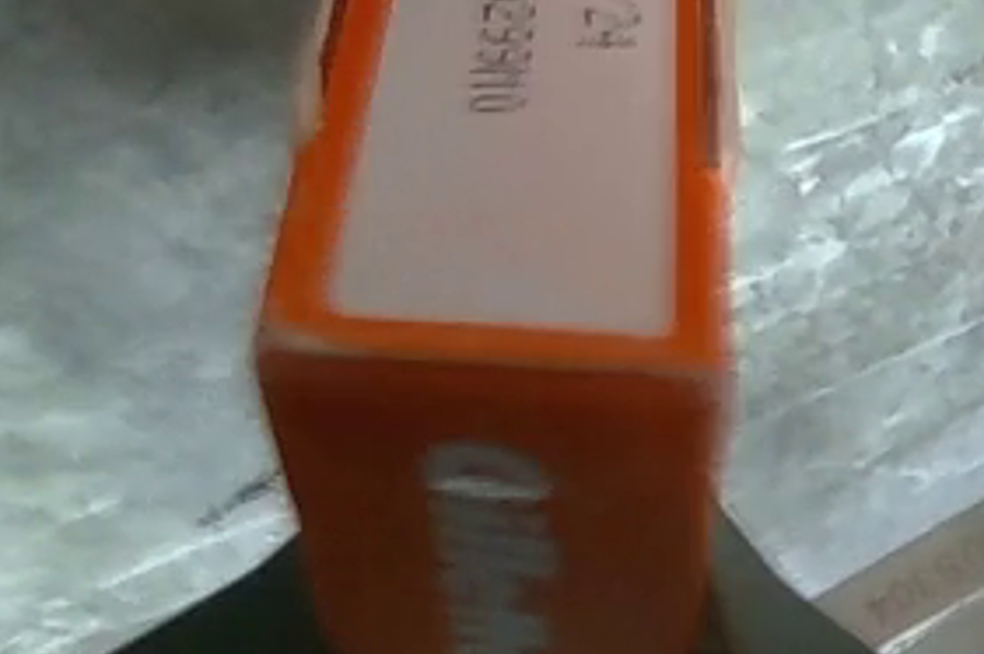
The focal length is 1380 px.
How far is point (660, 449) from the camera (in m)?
0.073
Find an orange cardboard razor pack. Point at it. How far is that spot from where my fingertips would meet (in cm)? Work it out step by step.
Where the fingertips would meet: pixel (536, 493), depth ≈ 14.9 cm
Orange cardboard razor pack: pixel (499, 295), depth ≈ 7.1 cm
Forward = object depth - fingertip depth = 7.1 - 14.9 = -7.8 cm
Right of the fingertips ≈ 0.1 cm
Down from the fingertips ≈ -1.9 cm
Straight-line distance = sqrt(forward^2 + right^2 + down^2) = sqrt((-7.8)^2 + 0.1^2 + (-1.9)^2) = 8.0 cm
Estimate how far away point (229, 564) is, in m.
0.311
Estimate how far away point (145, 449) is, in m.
0.248
